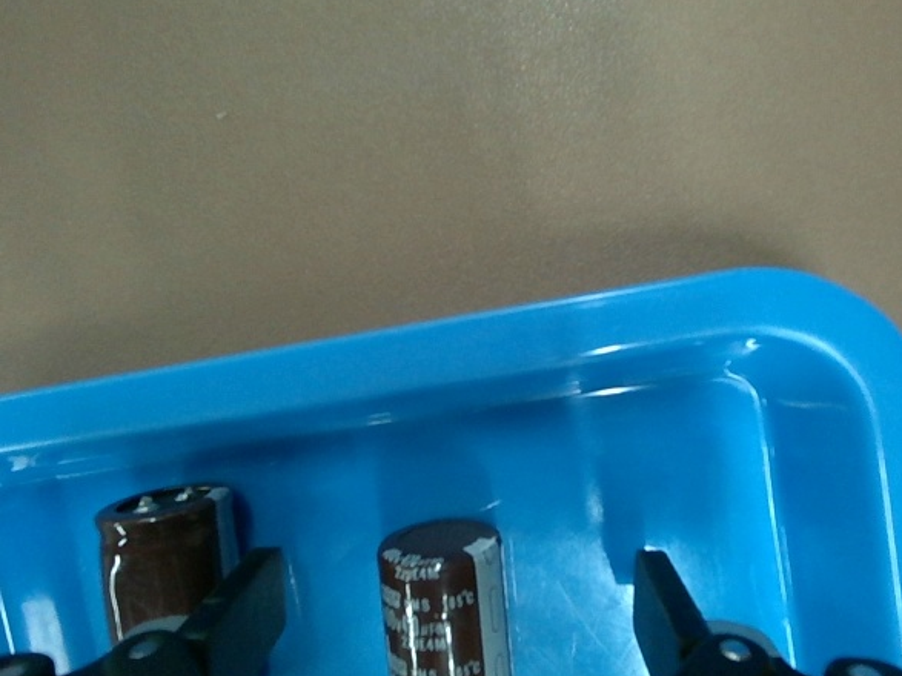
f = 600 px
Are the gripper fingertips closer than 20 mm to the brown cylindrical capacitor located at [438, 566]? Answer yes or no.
no
